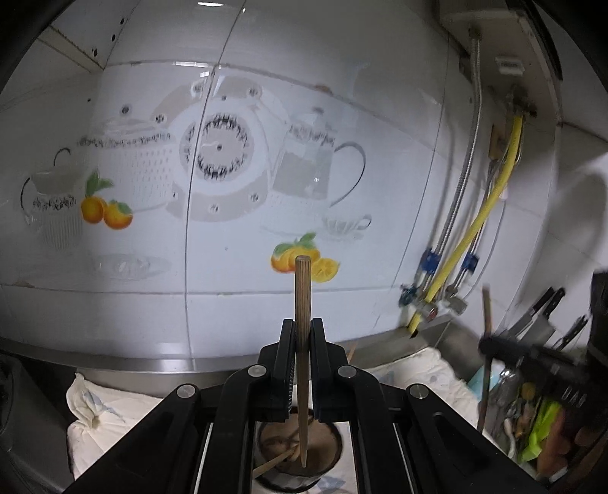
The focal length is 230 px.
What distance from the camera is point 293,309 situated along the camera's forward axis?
1.064 ft

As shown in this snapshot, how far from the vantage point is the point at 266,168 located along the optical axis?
22.4 cm

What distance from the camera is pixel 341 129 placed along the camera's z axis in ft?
0.771

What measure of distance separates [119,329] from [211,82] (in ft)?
0.993

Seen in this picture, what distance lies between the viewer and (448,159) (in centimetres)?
32.5

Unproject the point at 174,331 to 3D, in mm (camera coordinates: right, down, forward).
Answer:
(-168, 88, 260)

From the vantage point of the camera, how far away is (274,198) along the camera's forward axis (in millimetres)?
243

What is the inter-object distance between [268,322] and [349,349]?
6.41 inches

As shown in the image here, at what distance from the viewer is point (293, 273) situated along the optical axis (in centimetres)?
29.6

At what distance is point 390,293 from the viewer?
1.333 ft

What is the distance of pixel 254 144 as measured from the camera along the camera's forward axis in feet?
0.682

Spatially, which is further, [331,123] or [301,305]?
[331,123]

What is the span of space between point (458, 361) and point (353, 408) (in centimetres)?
65.8

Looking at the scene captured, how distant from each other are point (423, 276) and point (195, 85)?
47.8cm

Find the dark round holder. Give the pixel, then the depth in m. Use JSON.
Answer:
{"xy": [327, 456], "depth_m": 0.209}

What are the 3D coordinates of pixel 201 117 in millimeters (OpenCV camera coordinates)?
(-96, -138, 173)

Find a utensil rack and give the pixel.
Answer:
[524, 410]

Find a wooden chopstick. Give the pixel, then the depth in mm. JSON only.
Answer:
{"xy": [303, 289], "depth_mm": 115}

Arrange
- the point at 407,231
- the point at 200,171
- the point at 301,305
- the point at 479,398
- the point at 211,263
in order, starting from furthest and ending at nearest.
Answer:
the point at 479,398 → the point at 407,231 → the point at 211,263 → the point at 200,171 → the point at 301,305

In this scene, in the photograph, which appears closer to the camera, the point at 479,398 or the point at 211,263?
the point at 211,263
